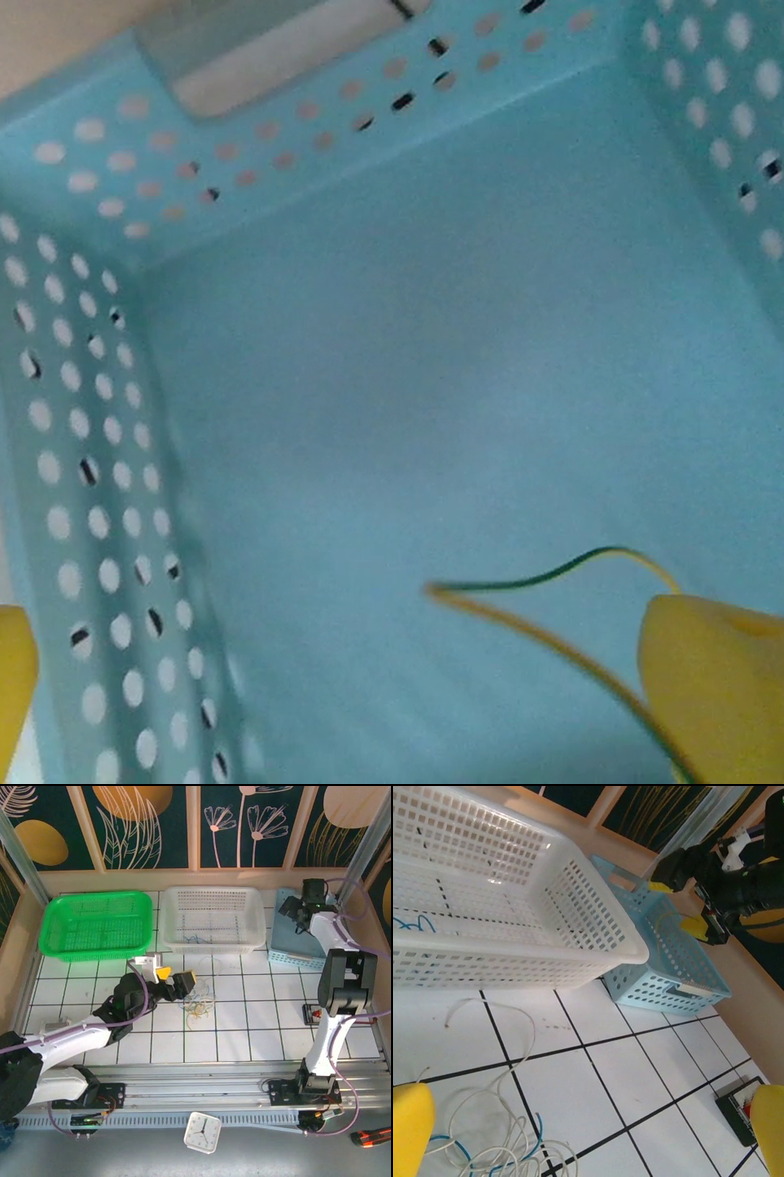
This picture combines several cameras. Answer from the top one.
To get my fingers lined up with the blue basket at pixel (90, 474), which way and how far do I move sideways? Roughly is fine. Left: 0.07 m
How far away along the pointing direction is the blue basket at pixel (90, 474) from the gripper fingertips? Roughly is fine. 0.09 m
